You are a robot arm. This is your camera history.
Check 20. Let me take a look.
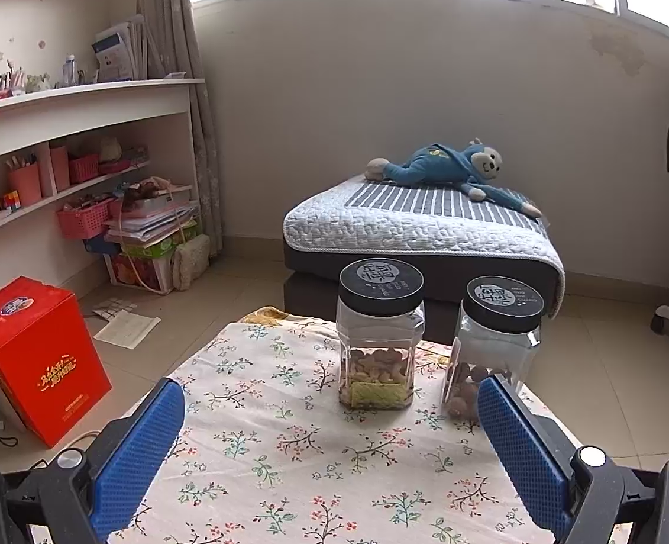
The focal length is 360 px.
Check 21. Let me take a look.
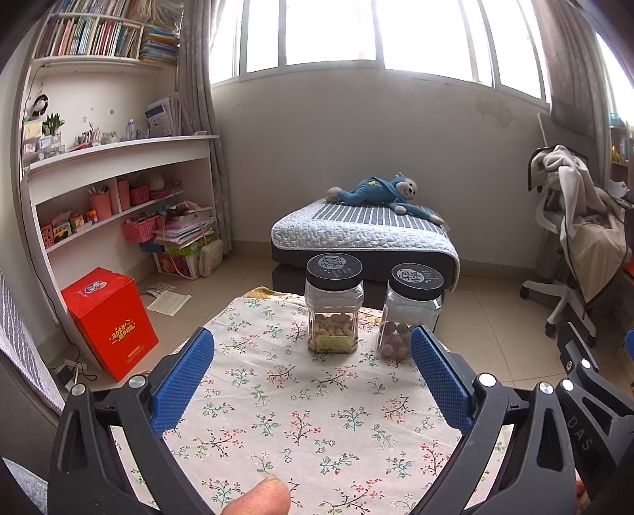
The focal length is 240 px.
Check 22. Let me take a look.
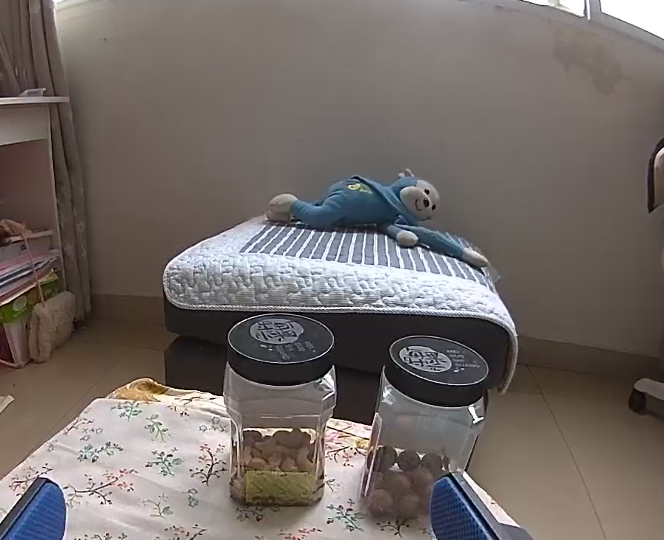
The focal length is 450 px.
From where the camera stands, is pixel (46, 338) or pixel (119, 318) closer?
pixel (46, 338)
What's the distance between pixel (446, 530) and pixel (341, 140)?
1163 millimeters
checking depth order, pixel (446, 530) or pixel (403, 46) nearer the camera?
pixel (446, 530)
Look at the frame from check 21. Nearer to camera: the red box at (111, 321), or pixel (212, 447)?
pixel (212, 447)
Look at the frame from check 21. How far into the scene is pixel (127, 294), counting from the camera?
629 millimeters
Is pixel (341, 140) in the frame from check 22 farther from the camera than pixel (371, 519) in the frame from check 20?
yep
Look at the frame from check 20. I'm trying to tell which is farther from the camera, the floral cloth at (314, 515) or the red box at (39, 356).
the red box
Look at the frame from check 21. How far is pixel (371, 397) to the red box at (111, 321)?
765 millimeters
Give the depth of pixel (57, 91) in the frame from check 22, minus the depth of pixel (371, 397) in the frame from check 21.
727 millimeters
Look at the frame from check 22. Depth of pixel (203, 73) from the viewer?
1143 millimeters
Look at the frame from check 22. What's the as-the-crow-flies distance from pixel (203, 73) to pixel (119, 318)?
806 millimeters
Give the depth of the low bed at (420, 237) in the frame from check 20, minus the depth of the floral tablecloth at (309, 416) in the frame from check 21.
340 millimeters
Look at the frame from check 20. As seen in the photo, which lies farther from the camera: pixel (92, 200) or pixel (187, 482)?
pixel (92, 200)
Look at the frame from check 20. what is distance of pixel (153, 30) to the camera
1006 millimeters
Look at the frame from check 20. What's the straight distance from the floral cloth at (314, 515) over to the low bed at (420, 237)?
495 millimeters
